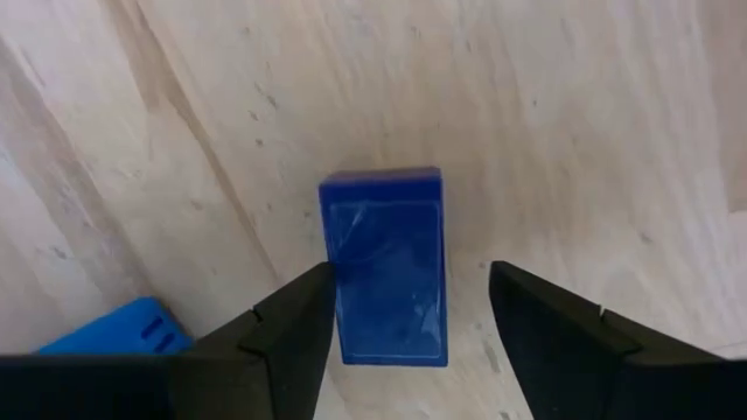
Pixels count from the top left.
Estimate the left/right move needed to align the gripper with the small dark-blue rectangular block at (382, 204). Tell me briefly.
Close to 0.9cm left.

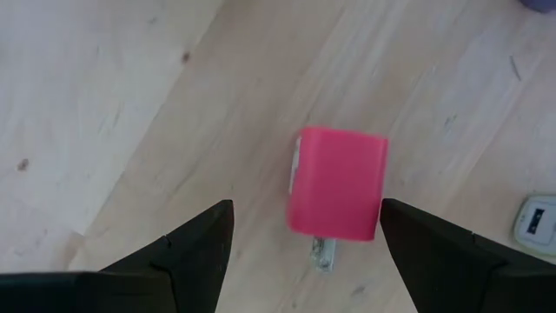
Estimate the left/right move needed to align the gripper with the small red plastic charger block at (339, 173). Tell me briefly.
Close to 1.1cm right.

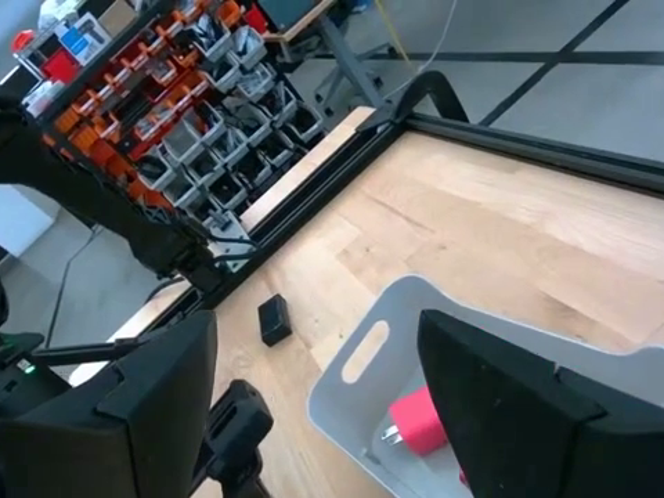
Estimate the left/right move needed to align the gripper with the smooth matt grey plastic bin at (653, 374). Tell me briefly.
Close to 18.2cm right.

